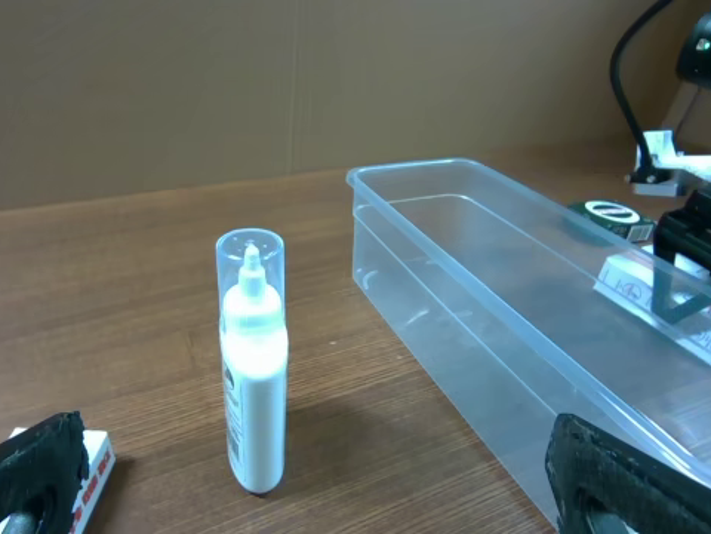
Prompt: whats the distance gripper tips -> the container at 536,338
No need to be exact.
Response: 169 millimeters.

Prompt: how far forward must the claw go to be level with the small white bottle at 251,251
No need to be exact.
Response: 117 millimeters.

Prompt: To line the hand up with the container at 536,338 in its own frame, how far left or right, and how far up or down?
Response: Right: 104 millimeters, down: 58 millimeters.

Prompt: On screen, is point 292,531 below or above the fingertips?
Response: Below.

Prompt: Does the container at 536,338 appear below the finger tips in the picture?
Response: No.

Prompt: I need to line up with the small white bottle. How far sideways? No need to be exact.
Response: Left: 28 millimeters.

